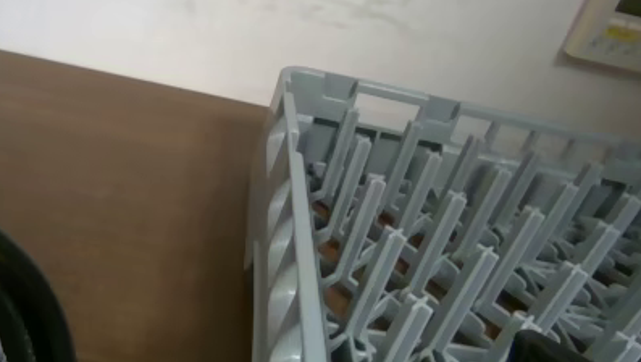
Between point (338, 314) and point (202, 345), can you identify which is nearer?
point (202, 345)

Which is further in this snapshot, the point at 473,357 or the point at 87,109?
the point at 87,109

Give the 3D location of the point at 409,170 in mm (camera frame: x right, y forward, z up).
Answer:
(83, 515, 10)

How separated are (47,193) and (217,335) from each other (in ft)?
0.585

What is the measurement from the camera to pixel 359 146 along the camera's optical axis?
1.448ft

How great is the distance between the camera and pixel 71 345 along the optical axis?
253 millimetres

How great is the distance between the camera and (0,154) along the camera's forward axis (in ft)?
1.301

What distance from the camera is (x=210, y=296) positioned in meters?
0.338

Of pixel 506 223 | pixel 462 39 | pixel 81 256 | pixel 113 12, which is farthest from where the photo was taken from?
pixel 462 39

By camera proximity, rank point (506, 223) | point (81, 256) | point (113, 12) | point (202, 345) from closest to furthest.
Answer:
point (202, 345) < point (81, 256) < point (506, 223) < point (113, 12)

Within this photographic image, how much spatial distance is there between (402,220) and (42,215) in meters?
0.281

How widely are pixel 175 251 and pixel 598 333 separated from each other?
0.988 ft

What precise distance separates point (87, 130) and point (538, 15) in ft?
1.593

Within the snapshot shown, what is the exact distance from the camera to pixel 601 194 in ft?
1.777

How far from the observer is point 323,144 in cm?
48.5

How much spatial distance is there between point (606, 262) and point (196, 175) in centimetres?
36.9

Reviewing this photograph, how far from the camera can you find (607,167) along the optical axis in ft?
1.743

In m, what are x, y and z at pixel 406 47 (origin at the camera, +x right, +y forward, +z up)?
(0.094, 0.599, 0.150)

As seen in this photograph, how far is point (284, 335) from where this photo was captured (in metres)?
0.209

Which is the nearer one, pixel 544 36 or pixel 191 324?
pixel 191 324

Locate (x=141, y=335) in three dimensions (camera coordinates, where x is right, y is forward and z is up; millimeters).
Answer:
(-104, 295, -89)

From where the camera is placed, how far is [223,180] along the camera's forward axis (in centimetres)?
46.1

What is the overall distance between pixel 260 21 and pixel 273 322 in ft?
1.382
